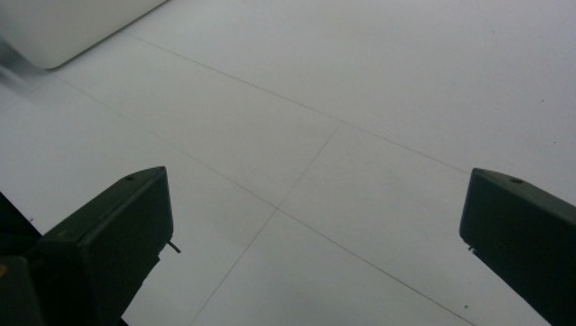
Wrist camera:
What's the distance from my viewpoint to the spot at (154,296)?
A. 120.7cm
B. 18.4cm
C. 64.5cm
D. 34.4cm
B. 18.4cm
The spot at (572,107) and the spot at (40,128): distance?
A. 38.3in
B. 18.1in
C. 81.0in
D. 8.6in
B. 18.1in
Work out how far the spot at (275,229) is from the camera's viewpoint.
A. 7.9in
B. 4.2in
A. 7.9in
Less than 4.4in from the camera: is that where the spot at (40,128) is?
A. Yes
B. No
B. No
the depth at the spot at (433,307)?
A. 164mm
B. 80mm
A. 164mm
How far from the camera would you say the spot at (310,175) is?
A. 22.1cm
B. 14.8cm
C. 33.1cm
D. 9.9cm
A. 22.1cm
